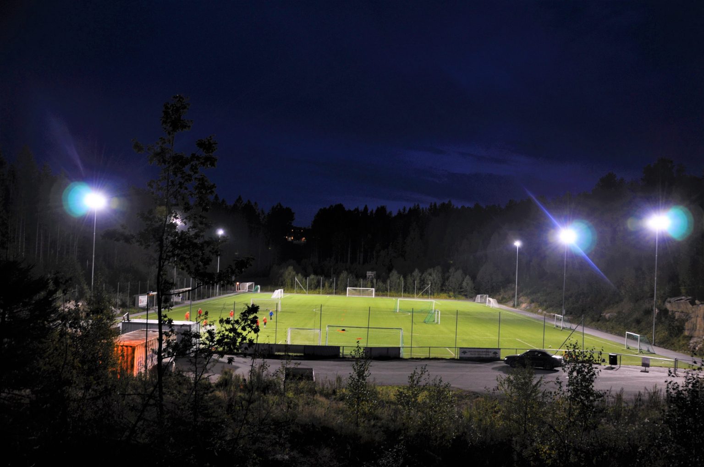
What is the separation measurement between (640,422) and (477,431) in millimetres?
6339

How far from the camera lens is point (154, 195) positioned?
8.73m

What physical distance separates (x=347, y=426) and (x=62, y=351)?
26.2 feet

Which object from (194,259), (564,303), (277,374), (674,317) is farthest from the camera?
(564,303)

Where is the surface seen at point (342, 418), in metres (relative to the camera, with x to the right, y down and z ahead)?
(-0.33, 6.11, 14.59)

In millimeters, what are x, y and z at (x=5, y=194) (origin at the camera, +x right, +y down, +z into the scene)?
(-49713, -5619, 63312)

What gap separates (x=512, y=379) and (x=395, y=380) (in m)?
9.22

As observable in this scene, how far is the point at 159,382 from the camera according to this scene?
24.1 ft

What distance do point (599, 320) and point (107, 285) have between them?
5385 centimetres

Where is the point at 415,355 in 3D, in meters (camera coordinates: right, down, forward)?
(4.24, 8.13, 29.48)

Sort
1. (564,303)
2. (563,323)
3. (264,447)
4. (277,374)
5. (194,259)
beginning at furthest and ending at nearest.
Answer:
(564,303) → (563,323) → (277,374) → (264,447) → (194,259)

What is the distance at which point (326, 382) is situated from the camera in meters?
21.0

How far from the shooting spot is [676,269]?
48.9 m

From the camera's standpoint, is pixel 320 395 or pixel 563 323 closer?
pixel 320 395

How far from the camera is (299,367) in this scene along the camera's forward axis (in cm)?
2238

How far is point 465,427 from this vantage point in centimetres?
1417

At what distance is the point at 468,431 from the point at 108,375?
10.5m

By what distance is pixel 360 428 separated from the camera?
44.2ft

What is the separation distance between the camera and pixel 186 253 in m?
8.48

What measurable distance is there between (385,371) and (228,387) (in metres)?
9.41

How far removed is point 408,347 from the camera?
28.6m

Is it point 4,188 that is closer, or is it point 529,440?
point 529,440
